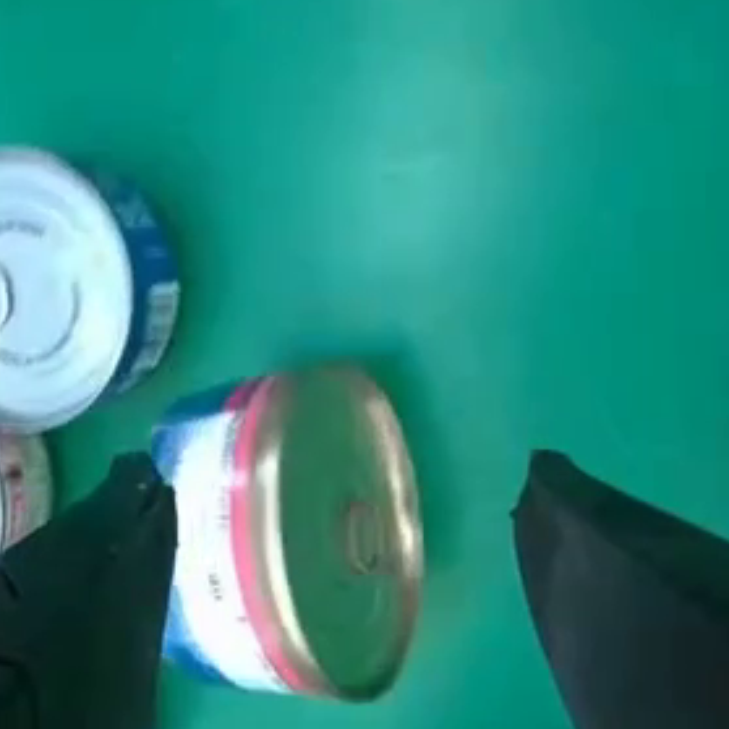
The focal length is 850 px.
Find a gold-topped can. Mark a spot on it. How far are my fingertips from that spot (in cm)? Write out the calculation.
Where the fingertips would meet: pixel (343, 501), depth ≈ 11.0 cm
Gold-topped can: pixel (309, 531), depth ≈ 19.2 cm
Ahead = object depth - fingertip depth = 19.2 - 11.0 = 8.2 cm
Right of the fingertips ≈ 0.0 cm
Down from the fingertips ≈ 2.1 cm
Straight-line distance = √(ahead² + right² + down²) = √(8.2² + 0.0² + 2.1²) = 8.5 cm
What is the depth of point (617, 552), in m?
0.079
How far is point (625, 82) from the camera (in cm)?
22.0
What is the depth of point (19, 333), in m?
0.262
